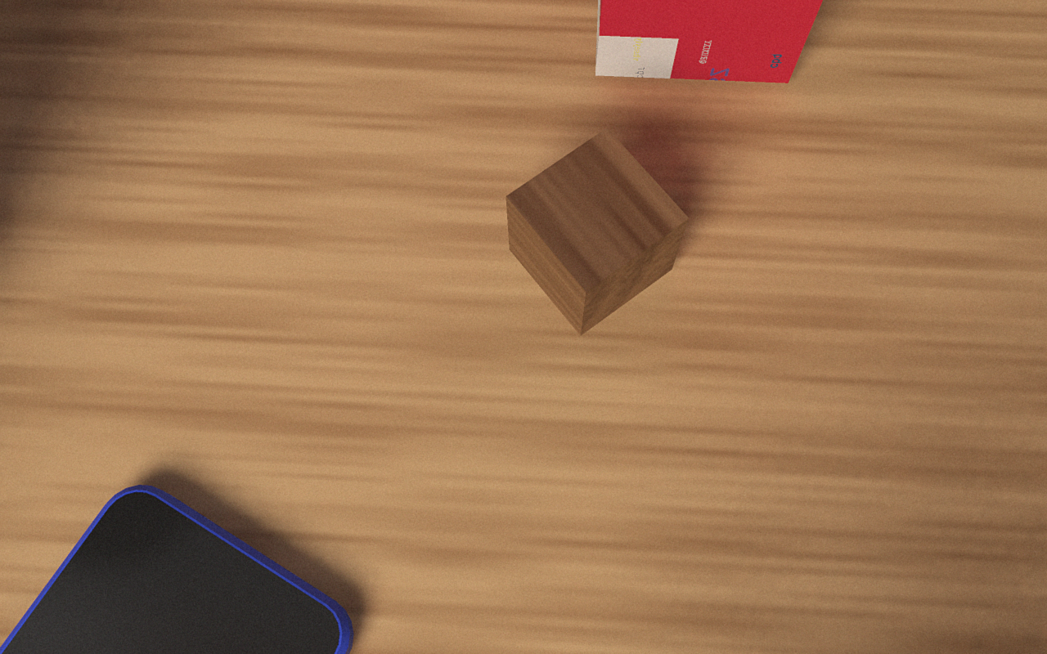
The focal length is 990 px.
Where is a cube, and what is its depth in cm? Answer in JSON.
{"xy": [594, 230], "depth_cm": 23.5}
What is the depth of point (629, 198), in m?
0.238
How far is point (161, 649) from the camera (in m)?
0.226
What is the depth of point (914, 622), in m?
0.234
